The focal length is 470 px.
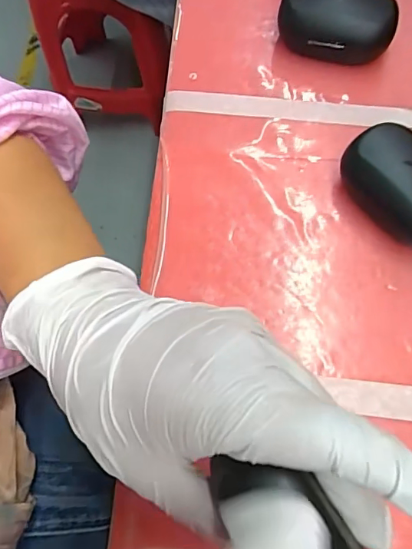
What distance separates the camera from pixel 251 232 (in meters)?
0.306

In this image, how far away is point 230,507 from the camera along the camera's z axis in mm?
146

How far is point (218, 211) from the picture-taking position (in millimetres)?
315

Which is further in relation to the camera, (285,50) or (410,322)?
(285,50)

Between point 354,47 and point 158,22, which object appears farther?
point 158,22

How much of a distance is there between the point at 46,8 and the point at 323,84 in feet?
3.103

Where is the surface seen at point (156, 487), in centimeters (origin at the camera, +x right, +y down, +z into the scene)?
(-1.7, 7.5, 16.3)

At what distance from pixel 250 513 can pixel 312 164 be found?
246 mm

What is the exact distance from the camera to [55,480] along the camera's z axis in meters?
0.289

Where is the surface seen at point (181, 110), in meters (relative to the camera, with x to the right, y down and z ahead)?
(-0.018, -0.124, 0.358)

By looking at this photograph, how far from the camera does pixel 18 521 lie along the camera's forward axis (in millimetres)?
239

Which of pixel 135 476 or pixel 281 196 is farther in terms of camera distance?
pixel 281 196

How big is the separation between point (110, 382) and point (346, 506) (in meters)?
0.091

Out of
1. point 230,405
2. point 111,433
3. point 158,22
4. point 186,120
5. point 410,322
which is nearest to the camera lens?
point 230,405

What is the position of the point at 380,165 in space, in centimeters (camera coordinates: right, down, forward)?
(10.6, -6.6, 27.8)

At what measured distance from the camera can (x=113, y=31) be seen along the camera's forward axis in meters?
1.440

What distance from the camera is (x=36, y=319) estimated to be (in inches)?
7.49

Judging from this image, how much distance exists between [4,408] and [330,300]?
0.193 meters

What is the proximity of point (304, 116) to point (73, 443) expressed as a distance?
28.0 cm

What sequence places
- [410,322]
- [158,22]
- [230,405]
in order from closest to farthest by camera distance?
[230,405] → [410,322] → [158,22]

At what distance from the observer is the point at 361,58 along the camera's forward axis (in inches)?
13.94

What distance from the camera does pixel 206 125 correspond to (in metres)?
0.348

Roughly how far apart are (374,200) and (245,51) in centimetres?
17.5
